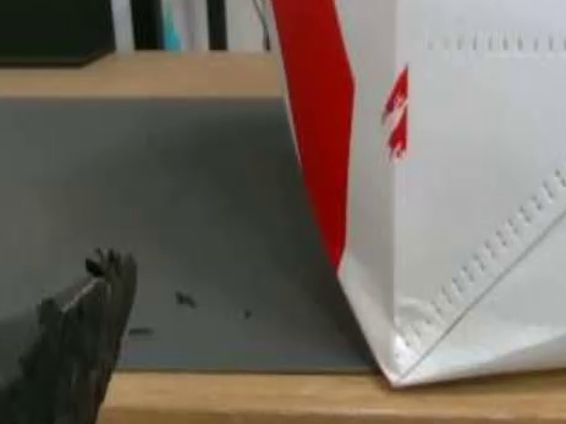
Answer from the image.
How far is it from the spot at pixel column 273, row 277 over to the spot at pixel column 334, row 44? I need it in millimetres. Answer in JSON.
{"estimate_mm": 126}

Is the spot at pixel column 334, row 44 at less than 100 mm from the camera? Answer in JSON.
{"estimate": false}

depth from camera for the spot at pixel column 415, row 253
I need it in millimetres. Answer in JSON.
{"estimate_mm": 226}

